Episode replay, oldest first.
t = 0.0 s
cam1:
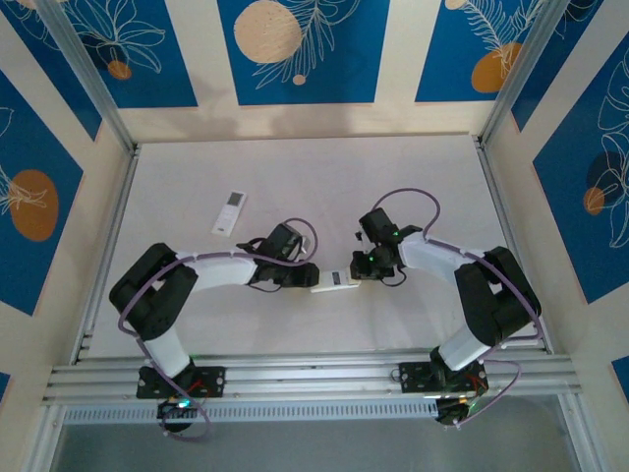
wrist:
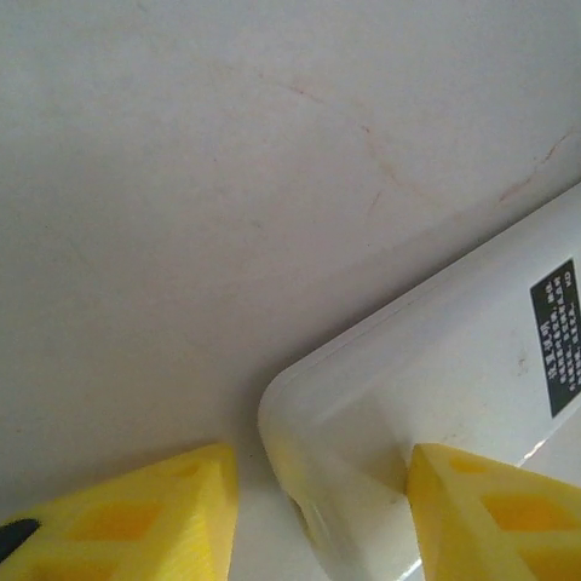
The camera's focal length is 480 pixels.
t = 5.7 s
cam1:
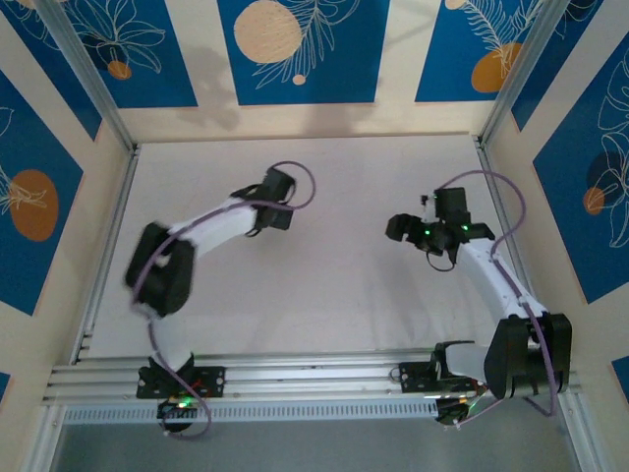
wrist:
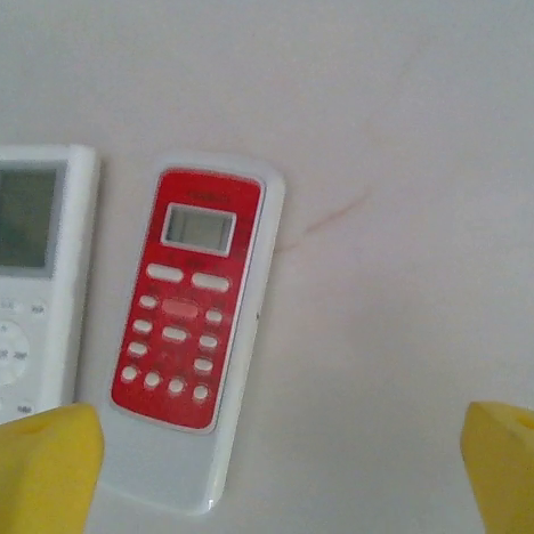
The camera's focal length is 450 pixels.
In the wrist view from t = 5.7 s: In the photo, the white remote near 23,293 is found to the left of the gripper.
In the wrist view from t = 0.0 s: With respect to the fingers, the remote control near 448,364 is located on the right.
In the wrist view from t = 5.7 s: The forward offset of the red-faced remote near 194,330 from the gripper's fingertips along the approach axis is 7.2 cm.
